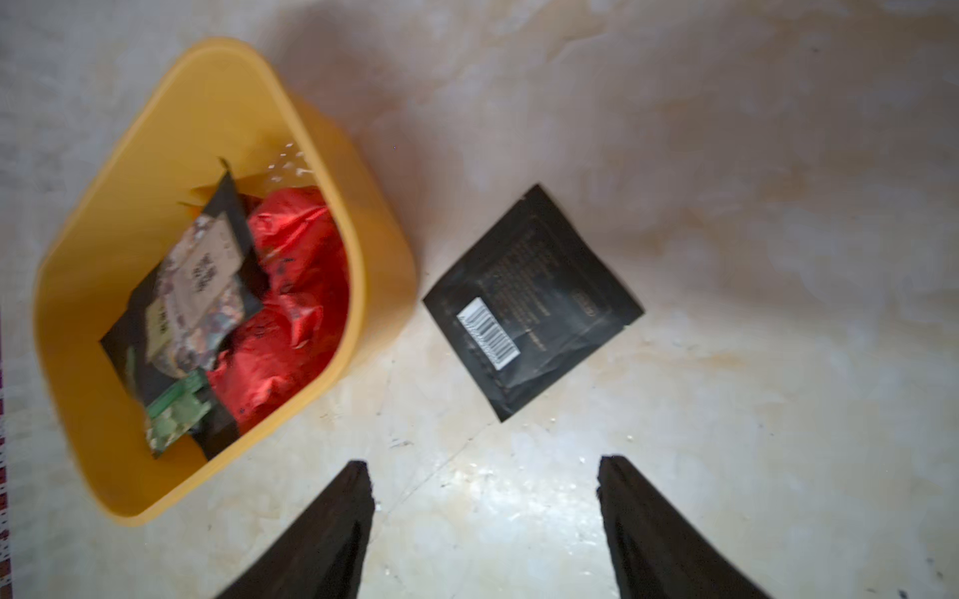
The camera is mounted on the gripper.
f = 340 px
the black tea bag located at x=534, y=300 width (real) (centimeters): 8.9
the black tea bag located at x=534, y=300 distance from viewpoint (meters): 0.174
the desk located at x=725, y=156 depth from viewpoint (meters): 0.147
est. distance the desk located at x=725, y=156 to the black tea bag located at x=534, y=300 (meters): 0.103
